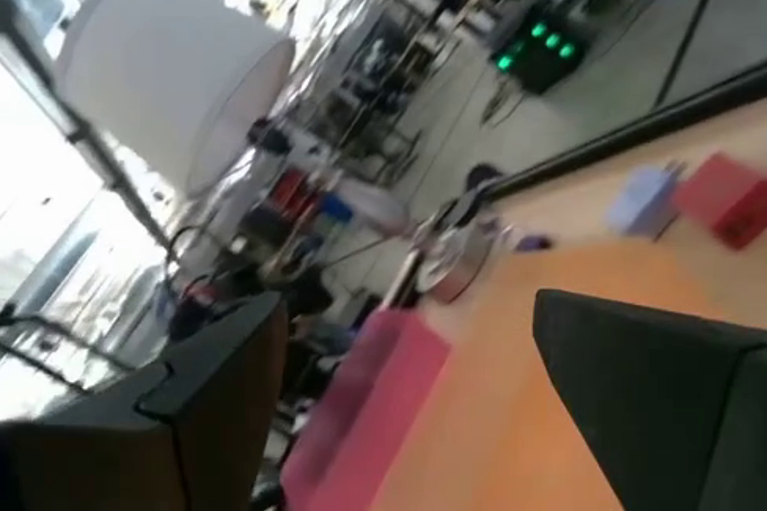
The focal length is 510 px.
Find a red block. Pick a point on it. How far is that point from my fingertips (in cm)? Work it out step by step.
Where the fingertips would meet: pixel (416, 315), depth ≈ 10.9 cm
Red block: pixel (728, 197), depth ≈ 31.4 cm
Forward = object depth − fingertip depth = 31.4 − 10.9 = 20.5 cm
Right of the fingertips ≈ 21.4 cm
Down from the fingertips ≈ -3.8 cm
Total distance = √(forward² + right² + down²) = √(20.5² + 21.4² + (-3.8)²) = 29.9 cm
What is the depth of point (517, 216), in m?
0.67
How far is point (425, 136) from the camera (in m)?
5.58
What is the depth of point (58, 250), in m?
4.55
